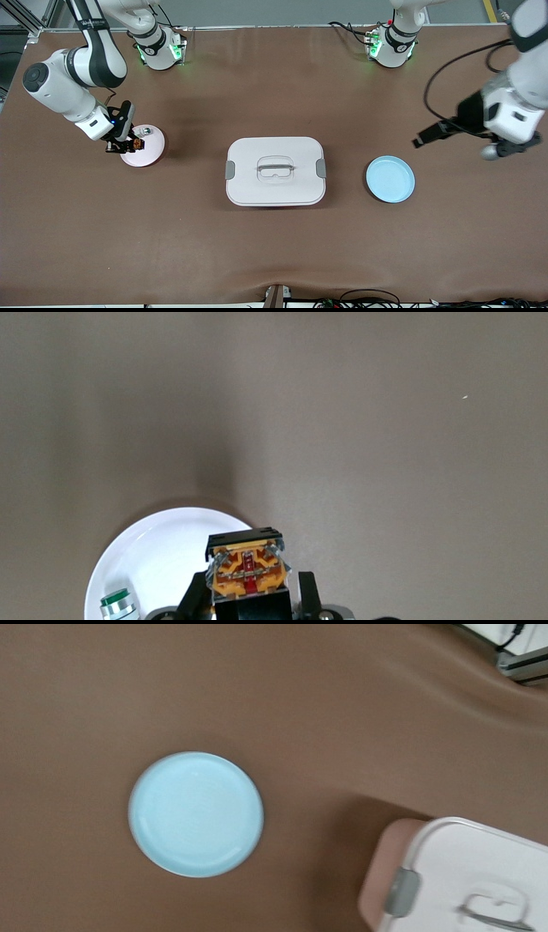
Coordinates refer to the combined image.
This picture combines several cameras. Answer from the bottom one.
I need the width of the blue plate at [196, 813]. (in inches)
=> roughly 8in
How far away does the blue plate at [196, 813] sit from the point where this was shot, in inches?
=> I'd say 22in.
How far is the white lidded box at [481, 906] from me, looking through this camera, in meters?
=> 0.53m from the camera.
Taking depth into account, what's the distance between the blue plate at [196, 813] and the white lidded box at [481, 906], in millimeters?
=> 440mm or so.
